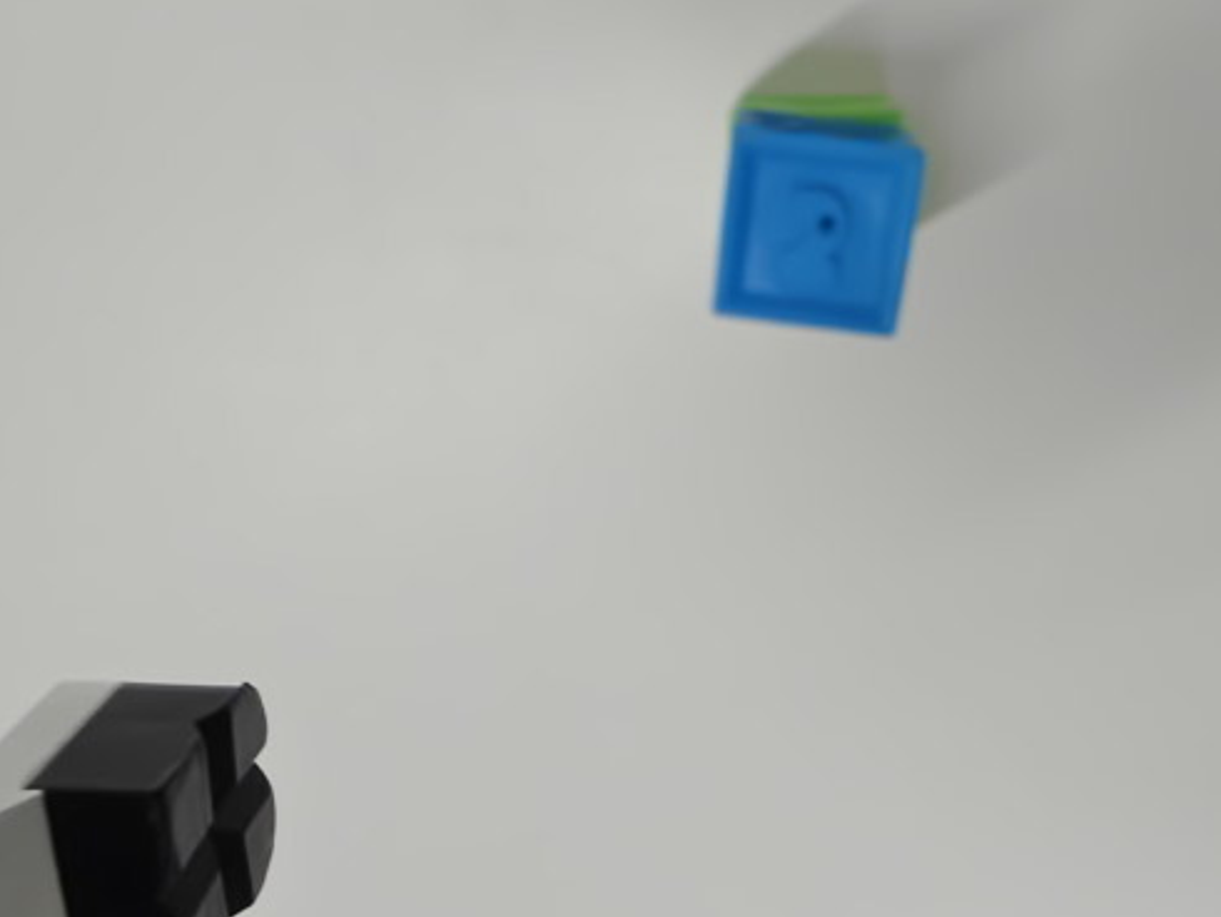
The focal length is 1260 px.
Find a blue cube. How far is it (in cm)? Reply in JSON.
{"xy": [821, 195], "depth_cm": 34.9}
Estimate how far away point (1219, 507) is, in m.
0.49
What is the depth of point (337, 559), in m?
0.50
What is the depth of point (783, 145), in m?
0.34
